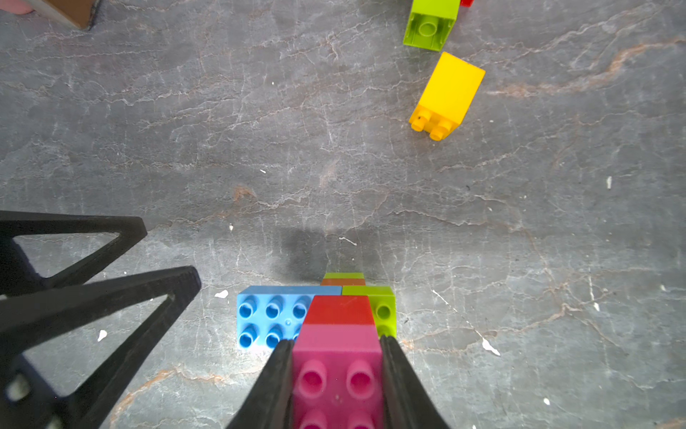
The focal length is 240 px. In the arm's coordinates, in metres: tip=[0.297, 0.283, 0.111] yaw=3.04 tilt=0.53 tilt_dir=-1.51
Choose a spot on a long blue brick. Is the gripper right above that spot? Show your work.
Long blue brick: pixel (272, 309)
Spot straight below the gripper: (337, 350)
Error right in the picture ≈ -0.043 m
Error up in the picture ≈ 0.000 m
Picture right, in the arm's axes = (cos(yaw), sin(yaw)) = (cos(3.04), sin(3.04)) = (-0.995, 0.101)
Picture up, in the arm's axes = (-sin(yaw), cos(yaw)) = (-0.101, -0.995)
Move = error right * picture right + error up * picture up = -0.043 * (-0.995, 0.101) + 0.000 * (-0.101, -0.995) = (0.043, -0.004) m
New position = tip + move = (0.297, 0.283) + (0.043, -0.004) = (0.340, 0.279) m
Length of the move = sqrt(0.043^2 + (-0.004)^2) = 0.043 m
Lined up (within 0.02 m)? 0.043 >= 0.02, so no
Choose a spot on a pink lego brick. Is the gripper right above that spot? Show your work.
Pink lego brick: pixel (337, 352)
Spot straight below the gripper: (337, 350)
Error right in the picture ≈ 0.001 m
Error up in the picture ≈ 0.005 m
Picture right, in the arm's axes = (cos(yaw), sin(yaw)) = (cos(3.04), sin(3.04)) = (-0.995, 0.101)
Picture up, in the arm's axes = (-sin(yaw), cos(yaw)) = (-0.101, -0.995)
Move = error right * picture right + error up * picture up = 0.001 * (-0.995, 0.101) + 0.005 * (-0.101, -0.995) = (-0.002, -0.005) m
New position = tip + move = (0.297, 0.283) + (-0.002, -0.005) = (0.295, 0.278) m
Length of the move = sqrt((-0.002)^2 + (-0.005)^2) = 0.005 m
Lined up (within 0.02 m)? 0.005 < 0.02, so yes
